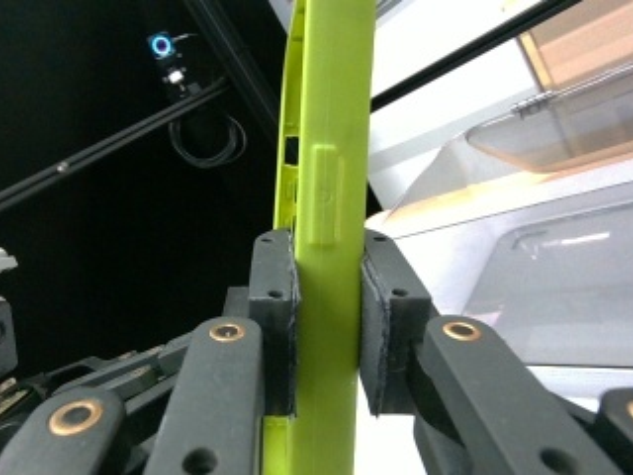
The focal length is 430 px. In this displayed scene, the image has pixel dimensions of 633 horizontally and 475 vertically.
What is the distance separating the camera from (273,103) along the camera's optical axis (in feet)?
4.910

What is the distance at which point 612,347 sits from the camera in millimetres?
229

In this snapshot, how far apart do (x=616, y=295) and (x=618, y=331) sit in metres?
0.032

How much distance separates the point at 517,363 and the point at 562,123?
1.040 ft

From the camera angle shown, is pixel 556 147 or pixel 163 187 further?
pixel 163 187

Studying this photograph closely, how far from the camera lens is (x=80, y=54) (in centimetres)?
121.0

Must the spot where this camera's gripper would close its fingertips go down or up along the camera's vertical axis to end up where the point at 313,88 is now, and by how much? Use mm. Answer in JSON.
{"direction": "up", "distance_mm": 37}

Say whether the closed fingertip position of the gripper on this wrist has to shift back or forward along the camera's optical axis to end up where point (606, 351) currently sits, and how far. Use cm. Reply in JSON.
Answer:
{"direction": "forward", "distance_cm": 11.7}

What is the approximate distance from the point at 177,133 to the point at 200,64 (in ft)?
0.856

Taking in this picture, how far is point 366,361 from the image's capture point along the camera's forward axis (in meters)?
0.088

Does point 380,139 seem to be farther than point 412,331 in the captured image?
Yes

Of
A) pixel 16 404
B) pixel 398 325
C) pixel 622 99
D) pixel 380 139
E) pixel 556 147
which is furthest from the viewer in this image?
pixel 380 139

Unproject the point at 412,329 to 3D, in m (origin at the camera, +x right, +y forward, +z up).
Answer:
(0.017, 0.079, -0.017)

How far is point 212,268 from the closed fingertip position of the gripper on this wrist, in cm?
135.6

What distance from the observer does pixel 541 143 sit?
1.126 feet

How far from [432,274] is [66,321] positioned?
1.095m

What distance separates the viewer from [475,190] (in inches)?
14.81

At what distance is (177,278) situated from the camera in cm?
133.8

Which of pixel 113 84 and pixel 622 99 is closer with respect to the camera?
pixel 622 99

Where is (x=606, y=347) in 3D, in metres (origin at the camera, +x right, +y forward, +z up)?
(0.148, 0.231, -0.057)

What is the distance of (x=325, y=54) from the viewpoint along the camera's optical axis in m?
0.087

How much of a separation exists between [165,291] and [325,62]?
132.5cm

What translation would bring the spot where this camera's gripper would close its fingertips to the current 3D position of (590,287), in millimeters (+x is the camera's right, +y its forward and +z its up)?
(168, 164, -25)

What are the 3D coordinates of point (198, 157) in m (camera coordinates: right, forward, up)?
(-0.404, 1.443, 0.274)

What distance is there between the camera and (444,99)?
1.450 meters

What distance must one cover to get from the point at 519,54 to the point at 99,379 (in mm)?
1416

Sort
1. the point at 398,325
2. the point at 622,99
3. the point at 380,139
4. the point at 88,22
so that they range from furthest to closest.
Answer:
the point at 380,139 → the point at 88,22 → the point at 622,99 → the point at 398,325
